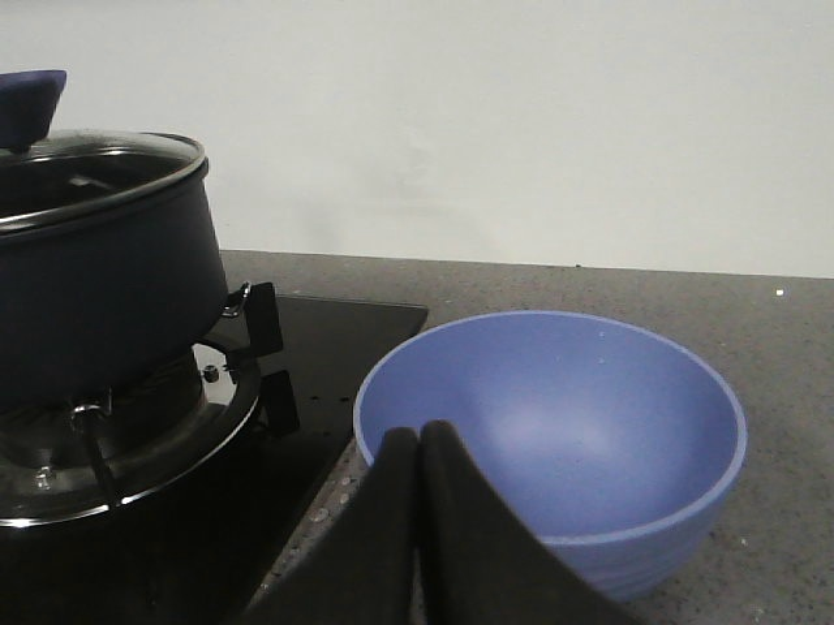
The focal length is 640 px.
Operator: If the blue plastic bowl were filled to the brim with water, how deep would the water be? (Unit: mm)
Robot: Approx. 65 mm.
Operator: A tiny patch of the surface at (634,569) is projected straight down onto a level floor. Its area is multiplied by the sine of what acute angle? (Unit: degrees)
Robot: Approx. 11°.
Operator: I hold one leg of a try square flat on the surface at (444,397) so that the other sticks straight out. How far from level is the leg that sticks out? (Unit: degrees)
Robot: Approx. 15°.
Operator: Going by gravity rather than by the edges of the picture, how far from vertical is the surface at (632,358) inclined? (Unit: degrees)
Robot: Approx. 19°.
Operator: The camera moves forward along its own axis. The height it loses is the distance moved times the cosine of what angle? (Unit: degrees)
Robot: Approx. 63°.
